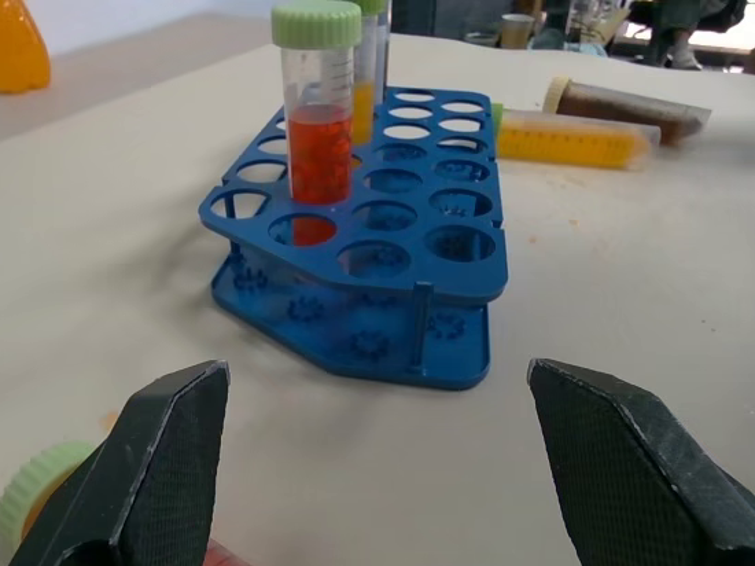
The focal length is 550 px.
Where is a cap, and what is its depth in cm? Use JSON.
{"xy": [304, 24], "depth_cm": 19.1}
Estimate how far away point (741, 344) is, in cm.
23.8
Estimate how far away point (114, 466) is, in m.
0.07
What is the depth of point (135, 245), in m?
0.30
